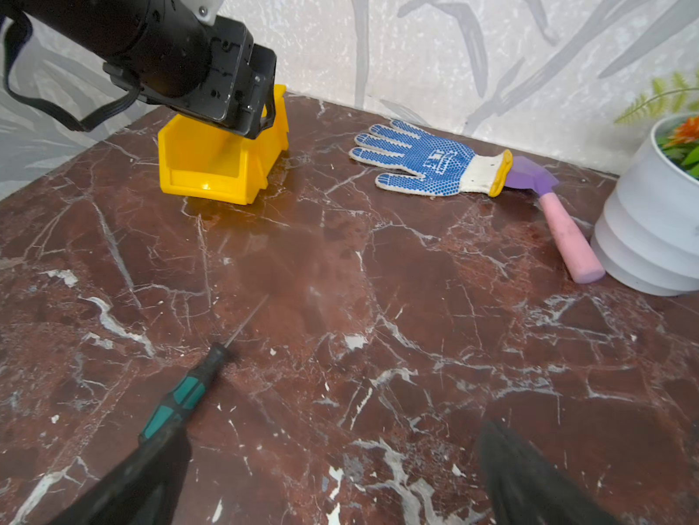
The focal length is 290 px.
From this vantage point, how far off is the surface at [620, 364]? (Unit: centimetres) 27.0 cm
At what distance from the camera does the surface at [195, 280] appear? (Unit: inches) 12.5 in
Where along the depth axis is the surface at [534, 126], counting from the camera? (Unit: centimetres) 47.4 cm
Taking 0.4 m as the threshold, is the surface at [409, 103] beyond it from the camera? yes
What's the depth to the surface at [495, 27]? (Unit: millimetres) 423 mm
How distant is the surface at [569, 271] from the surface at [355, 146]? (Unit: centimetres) 32.2 cm
